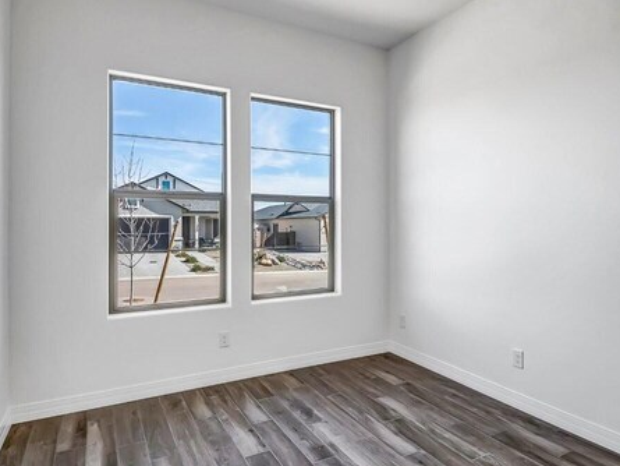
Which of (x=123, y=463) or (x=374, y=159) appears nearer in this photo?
(x=123, y=463)

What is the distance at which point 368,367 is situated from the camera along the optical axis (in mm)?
3711

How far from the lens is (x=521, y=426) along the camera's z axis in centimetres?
261

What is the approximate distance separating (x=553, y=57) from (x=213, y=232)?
2701mm

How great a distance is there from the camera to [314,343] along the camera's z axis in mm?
3807

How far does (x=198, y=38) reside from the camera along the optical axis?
3301 millimetres

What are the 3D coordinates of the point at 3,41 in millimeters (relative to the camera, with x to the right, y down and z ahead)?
(-1789, -1122, 2576)

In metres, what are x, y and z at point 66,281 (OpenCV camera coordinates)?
(-1.60, 0.32, 2.90)

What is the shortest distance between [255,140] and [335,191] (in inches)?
34.6

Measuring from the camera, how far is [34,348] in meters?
2.83

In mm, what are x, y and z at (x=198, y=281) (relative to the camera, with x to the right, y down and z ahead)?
(-877, 379, 3438)

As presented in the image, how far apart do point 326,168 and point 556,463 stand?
281 centimetres

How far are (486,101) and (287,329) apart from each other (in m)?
2.41

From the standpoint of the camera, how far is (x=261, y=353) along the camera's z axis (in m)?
3.57

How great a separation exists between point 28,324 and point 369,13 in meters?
3.33

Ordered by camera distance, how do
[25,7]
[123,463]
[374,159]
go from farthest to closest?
[374,159]
[25,7]
[123,463]

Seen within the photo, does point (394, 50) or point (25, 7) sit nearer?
point (25, 7)

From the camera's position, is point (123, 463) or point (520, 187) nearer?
point (123, 463)

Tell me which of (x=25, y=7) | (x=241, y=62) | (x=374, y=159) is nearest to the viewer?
(x=25, y=7)

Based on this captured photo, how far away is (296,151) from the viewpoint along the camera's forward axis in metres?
3.87

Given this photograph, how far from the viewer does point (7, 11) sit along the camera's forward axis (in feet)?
8.76

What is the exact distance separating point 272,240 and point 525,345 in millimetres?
2144

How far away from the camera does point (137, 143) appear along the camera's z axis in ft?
10.6
